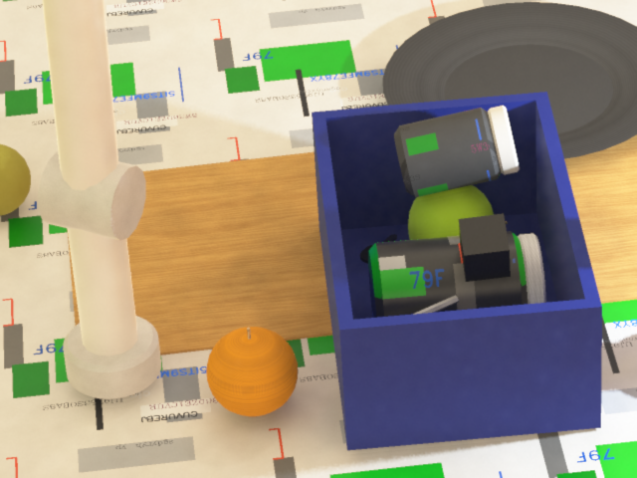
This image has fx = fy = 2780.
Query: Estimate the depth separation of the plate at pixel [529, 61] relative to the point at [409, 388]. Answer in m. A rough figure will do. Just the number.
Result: 0.5
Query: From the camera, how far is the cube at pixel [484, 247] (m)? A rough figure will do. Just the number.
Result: 2.2
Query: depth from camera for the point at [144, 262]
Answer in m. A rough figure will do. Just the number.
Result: 2.4
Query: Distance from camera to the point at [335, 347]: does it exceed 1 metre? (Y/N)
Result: Y.
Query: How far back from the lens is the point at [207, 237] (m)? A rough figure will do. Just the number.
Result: 2.4
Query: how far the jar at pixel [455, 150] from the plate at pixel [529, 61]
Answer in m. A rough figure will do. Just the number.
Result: 0.4
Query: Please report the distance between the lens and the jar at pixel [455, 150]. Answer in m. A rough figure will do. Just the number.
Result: 2.3
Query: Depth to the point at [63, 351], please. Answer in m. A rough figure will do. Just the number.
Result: 2.3
